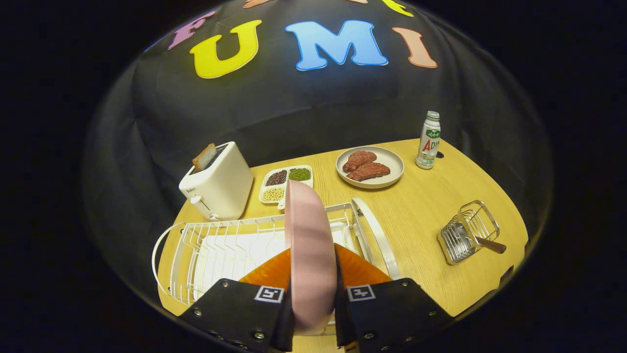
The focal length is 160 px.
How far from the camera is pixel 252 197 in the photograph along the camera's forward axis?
464mm

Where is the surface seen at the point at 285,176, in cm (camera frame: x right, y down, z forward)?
(-10.3, -2.4, 50.1)

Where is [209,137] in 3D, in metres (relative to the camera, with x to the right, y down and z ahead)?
(-0.450, -0.217, 0.536)

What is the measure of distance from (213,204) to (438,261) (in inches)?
19.64

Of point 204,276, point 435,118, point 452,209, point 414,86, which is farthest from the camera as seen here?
point 414,86

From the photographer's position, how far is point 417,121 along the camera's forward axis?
1.904 feet

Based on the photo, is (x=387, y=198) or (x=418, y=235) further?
(x=387, y=198)

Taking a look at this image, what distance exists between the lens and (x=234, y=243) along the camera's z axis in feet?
0.995

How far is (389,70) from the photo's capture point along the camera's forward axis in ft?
1.408

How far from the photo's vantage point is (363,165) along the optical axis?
48.0 centimetres

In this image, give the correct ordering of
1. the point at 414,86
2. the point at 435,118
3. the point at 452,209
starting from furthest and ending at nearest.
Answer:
the point at 414,86
the point at 435,118
the point at 452,209

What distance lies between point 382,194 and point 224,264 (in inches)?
16.79

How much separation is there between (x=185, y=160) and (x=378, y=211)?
832mm

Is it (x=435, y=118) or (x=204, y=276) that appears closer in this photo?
(x=204, y=276)

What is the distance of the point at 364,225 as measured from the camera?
0.324m

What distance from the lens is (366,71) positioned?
1.442ft

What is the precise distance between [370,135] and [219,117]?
2.038 ft

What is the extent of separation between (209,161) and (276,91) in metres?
0.360

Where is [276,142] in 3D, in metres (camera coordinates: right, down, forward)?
(-0.164, -0.184, 0.606)

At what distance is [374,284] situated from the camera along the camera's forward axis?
6.6 cm

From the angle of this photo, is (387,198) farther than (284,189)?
No

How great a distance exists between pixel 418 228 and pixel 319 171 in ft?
1.182

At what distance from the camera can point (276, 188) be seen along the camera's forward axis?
457 mm
